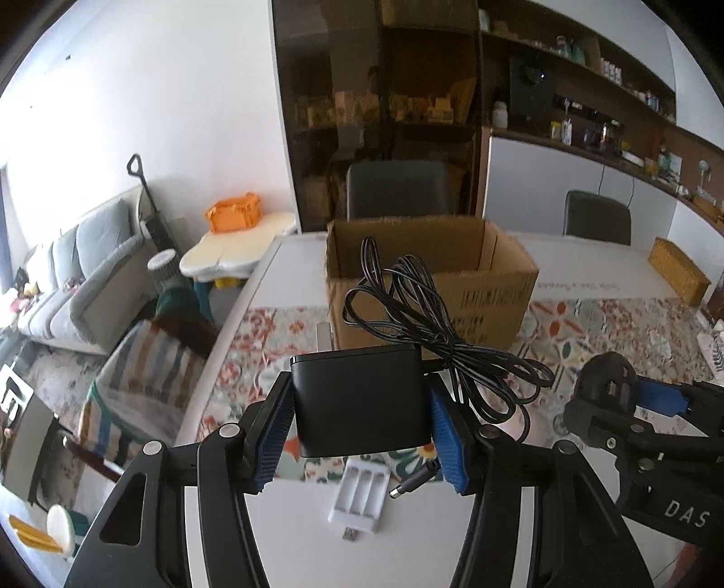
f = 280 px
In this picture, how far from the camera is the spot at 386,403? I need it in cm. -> roughly 10.0 centimeters
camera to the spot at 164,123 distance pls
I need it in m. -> roughly 1.137 meters
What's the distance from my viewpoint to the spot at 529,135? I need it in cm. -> roughly 83.2 centimeters
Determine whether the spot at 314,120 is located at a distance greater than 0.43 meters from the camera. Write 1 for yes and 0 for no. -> 1
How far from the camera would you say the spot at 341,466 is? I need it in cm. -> roughly 26.7 centimeters
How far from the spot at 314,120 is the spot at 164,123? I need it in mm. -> roughly 1102 millimeters
